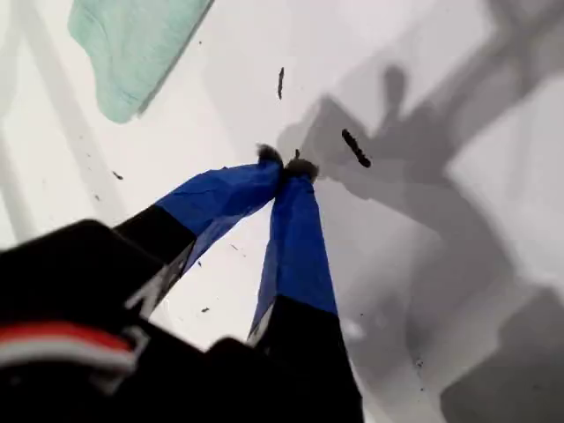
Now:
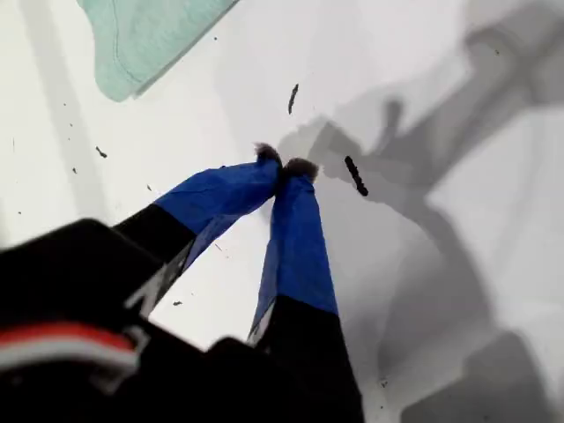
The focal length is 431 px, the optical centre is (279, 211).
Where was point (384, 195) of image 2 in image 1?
[385, 165]
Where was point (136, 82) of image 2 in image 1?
[134, 101]
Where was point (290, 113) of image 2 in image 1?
[280, 97]
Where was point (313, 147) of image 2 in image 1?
[307, 130]
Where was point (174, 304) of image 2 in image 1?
[203, 311]
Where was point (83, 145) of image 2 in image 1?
[102, 173]
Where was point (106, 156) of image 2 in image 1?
[122, 178]
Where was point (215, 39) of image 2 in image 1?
[200, 43]
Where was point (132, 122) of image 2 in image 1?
[139, 141]
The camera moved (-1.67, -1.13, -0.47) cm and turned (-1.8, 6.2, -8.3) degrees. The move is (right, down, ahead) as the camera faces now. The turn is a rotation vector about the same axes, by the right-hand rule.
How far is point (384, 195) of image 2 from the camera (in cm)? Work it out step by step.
Same point in image 1: (385, 165)
Lens distortion: small
Without the rotation = (385, 165) rotated by (1.8, -6.2, 8.3) degrees = (343, 165)
Parallax in x = 343 - 384 = -41 px
Pixels from centre = 343 - 279 = 64 px
Depth = (focal length * move right - pixels from centre * move ahead) / parallax = (431 * (-1.67) - 64 * (-0.47)) / (-41) = (-719.77 - (-30.08)) / (-41) = -689.69 / (-41) = 16.8 cm
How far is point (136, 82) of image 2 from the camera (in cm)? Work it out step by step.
Same point in image 1: (134, 101)
Lens distortion: small
Without the rotation = (134, 101) rotated by (1.8, -6.2, 8.3) degrees = (98, 57)
Parallax in x = 98 - 136 = -38 px
Pixels from centre = 98 - 279 = -181 px
Depth = (focal length * move right - pixels from centre * move ahead) / parallax = (431 * (-1.67) - (-181) * (-0.47)) / (-38) = (-719.77 - 85.07) / (-38) = -804.84 / (-38) = 21.2 cm
